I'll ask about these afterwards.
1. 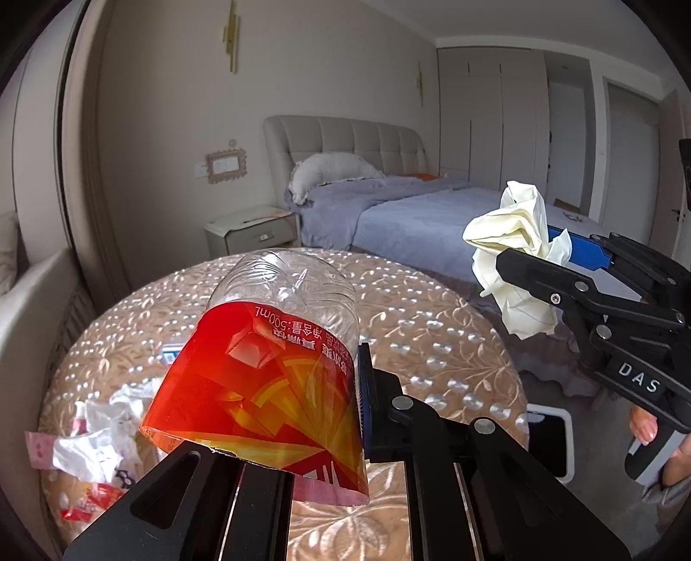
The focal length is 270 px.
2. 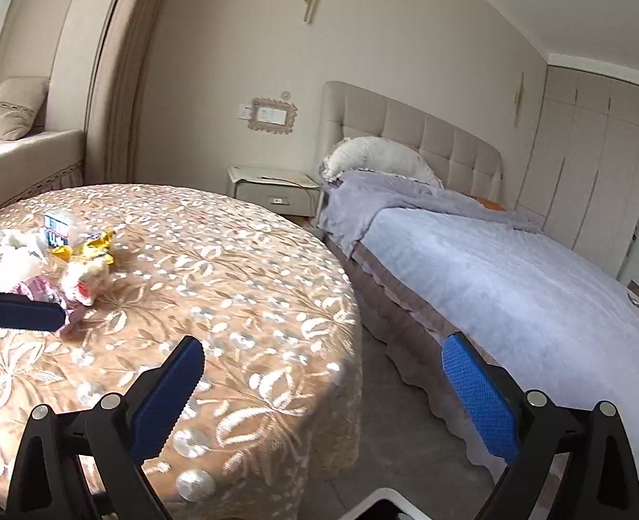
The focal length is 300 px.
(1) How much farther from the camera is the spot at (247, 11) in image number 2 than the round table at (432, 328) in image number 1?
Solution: 83 cm
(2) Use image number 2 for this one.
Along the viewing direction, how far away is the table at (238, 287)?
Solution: Roughly 35 cm
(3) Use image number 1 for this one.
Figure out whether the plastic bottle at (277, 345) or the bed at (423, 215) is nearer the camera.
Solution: The plastic bottle
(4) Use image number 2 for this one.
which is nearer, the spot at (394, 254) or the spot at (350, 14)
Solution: The spot at (394, 254)
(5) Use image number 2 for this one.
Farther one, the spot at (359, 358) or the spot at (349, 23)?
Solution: The spot at (349, 23)
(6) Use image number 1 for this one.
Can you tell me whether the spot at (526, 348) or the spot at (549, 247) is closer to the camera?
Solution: The spot at (549, 247)
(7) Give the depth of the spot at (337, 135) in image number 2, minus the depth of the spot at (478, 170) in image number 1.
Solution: -125 cm
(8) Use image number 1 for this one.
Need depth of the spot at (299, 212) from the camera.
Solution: Roughly 150 cm
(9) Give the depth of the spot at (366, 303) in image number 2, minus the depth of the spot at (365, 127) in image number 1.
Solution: -78 cm
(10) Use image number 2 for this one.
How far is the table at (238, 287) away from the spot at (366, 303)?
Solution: Roughly 91 cm
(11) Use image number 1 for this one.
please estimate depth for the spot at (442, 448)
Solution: Roughly 6 cm
